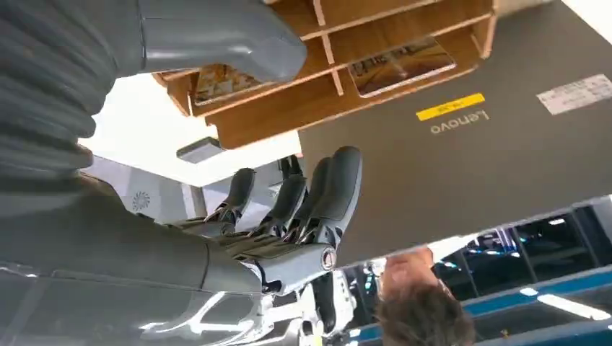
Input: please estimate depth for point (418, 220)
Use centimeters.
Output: 30.4 centimeters.
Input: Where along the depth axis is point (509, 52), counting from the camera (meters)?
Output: 0.356 meters.
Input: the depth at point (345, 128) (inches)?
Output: 14.8 inches.
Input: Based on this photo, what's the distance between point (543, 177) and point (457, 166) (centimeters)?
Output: 7.5 centimeters.
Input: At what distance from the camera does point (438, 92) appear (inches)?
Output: 14.2 inches.
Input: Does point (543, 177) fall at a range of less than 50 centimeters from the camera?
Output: Yes.
